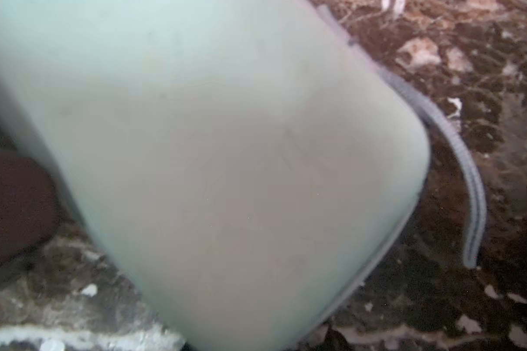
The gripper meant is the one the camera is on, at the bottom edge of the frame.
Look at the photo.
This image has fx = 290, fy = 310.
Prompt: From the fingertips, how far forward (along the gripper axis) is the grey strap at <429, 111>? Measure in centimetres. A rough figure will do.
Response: 5 cm.

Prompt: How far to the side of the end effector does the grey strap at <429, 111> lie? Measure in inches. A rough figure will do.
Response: Right by 2 in.

